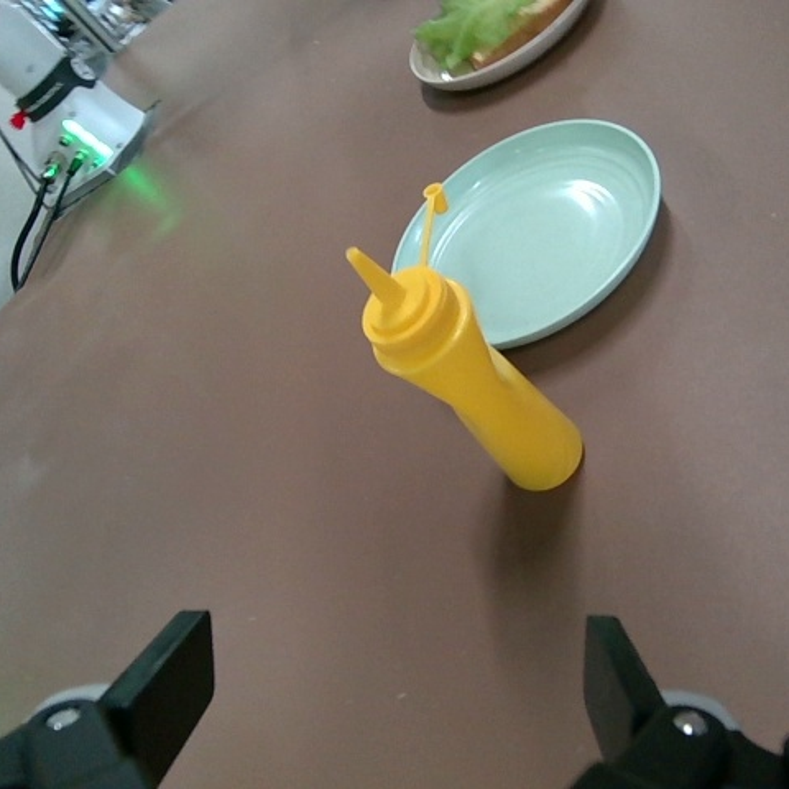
At what distance from the camera does the mint-green plate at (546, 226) appear?
A. 44 centimetres
B. 94 centimetres

A

Give the two-axis move, ignoring depth, that centers the gripper on the mint-green plate.
A. 8 centimetres left and 15 centimetres down
B. 8 centimetres right and 15 centimetres down
C. 8 centimetres left and 15 centimetres up
D. 8 centimetres right and 15 centimetres up

D

Please tell me if, in the camera image, the end effector must shift up or down to be aimed at the bottle.
A. down
B. up

B

How far is the bottle from where the picture was taken?
A. 24 centimetres
B. 43 centimetres
C. 77 centimetres
D. 140 centimetres

A

